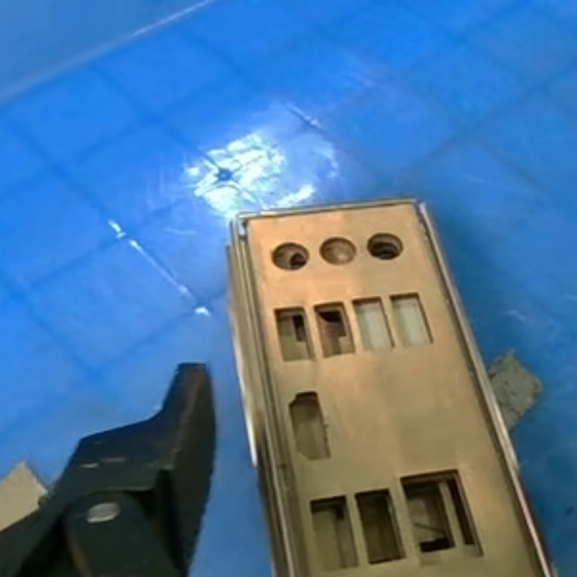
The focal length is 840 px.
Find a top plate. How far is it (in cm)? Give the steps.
Pixel: (397, 481)
Opposite edges: (268, 512), (517, 468)
Apparent span = √((517 − 268)² + (512 − 468)²) = 253 px
True span ≈ 4.8 cm
Depth = focal length × true span / apparent span = 840 × 4.8 / 253 = 15.9 cm
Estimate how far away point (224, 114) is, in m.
0.226
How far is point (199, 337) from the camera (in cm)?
18.6
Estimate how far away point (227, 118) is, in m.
0.226
